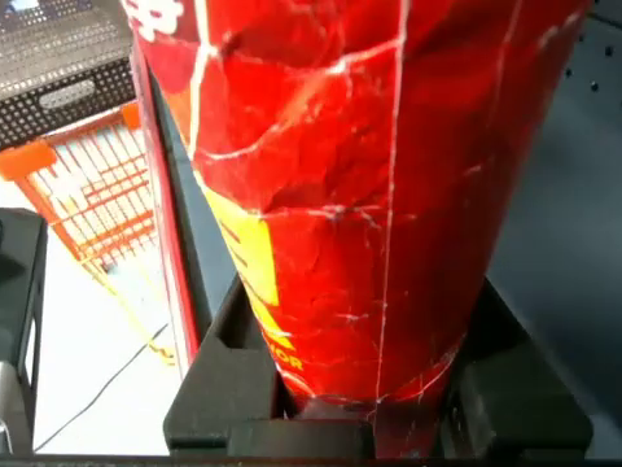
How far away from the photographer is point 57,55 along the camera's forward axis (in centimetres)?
84.6

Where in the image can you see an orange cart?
[105,195]

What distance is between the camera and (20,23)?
0.944 meters

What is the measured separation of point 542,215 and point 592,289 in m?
0.057

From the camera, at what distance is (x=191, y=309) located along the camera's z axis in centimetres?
23.0

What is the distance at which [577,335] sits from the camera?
21.4 cm

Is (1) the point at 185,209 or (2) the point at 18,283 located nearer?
(1) the point at 185,209

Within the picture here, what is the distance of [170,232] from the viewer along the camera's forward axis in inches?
10.73

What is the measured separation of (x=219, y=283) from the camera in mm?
242

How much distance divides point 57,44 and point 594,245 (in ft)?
3.316

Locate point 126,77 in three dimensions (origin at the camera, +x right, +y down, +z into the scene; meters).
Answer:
(-0.271, -0.229, 0.634)

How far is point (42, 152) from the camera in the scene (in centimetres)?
63.5

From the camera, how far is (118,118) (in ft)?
2.239

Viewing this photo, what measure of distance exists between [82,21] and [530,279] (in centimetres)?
109.4

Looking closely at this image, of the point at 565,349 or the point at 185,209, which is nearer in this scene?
the point at 565,349

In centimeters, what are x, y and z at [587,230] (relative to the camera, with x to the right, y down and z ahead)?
(16.6, -0.2, 25.4)

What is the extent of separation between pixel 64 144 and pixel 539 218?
662 mm

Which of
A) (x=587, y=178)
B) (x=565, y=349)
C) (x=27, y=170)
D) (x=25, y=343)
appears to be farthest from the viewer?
(x=27, y=170)
